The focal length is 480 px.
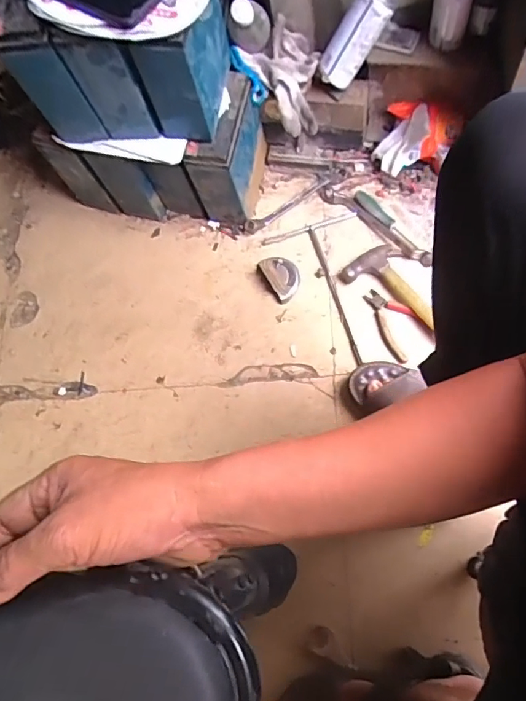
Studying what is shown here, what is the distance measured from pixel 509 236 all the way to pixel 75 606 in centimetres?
35.7

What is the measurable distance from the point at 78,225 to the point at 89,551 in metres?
0.900

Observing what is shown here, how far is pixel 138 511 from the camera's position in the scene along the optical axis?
26.5 cm

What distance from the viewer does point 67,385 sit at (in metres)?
0.923

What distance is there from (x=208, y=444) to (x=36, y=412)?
30.8 cm

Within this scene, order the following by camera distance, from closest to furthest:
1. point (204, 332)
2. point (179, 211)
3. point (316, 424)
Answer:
point (316, 424) → point (204, 332) → point (179, 211)

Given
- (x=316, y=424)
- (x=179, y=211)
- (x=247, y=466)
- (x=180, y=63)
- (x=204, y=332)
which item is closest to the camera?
(x=247, y=466)

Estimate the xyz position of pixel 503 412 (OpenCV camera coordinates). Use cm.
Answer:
(15.8, 4.1, 28.5)

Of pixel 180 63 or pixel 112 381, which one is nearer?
pixel 180 63

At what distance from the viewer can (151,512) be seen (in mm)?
267

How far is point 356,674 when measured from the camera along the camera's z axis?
0.632 metres

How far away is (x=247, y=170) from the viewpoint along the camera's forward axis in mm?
968

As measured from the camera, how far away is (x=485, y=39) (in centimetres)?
84.5

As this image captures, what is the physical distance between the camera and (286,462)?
11.28 inches

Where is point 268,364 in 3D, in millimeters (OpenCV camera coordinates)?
(18, 31, 864)

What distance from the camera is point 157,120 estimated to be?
82.6 cm

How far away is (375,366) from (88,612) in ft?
1.985

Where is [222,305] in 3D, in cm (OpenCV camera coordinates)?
(-6.3, -7.3, 92.2)

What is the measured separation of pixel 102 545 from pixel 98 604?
0.043 metres

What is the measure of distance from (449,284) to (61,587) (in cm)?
33.3

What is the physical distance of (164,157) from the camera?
2.769 ft

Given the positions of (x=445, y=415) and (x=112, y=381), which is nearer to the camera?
(x=445, y=415)
